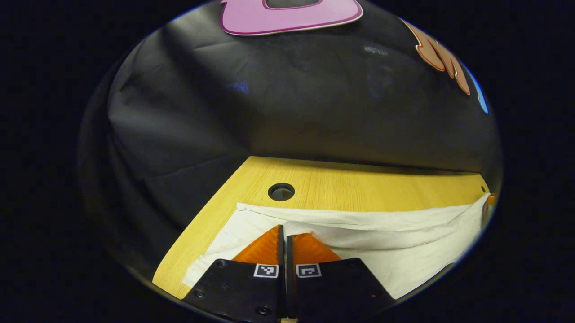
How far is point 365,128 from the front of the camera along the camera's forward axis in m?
0.239

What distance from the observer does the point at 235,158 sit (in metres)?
0.392

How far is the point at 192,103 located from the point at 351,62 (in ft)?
1.155

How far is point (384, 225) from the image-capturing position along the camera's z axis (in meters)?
0.171

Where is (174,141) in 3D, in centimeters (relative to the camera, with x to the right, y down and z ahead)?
(-30.8, -6.9, 30.0)

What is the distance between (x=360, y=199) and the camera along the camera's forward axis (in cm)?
23.9

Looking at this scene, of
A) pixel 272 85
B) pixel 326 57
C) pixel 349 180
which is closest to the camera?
pixel 326 57

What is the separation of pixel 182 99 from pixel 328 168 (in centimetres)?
41.5

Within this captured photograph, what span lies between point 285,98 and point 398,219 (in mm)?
313

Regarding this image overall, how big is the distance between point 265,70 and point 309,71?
0.247 ft

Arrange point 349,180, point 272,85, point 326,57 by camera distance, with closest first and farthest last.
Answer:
point 326,57 → point 272,85 → point 349,180

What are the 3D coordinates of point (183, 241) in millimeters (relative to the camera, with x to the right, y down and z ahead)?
(-174, 148, 159)

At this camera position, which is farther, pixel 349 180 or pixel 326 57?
pixel 349 180

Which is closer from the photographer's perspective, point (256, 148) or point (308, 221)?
point (308, 221)

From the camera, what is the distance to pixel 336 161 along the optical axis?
0.330 metres

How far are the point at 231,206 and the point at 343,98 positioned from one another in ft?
0.977

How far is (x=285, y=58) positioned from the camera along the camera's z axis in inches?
6.91

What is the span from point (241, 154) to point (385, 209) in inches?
15.02

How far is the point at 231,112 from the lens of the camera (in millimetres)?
282

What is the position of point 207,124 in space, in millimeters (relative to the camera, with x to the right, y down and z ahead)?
(-203, -114, 310)

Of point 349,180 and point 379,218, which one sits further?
point 349,180

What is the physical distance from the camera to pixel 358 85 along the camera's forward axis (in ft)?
0.598

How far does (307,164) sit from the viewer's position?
14.08 inches
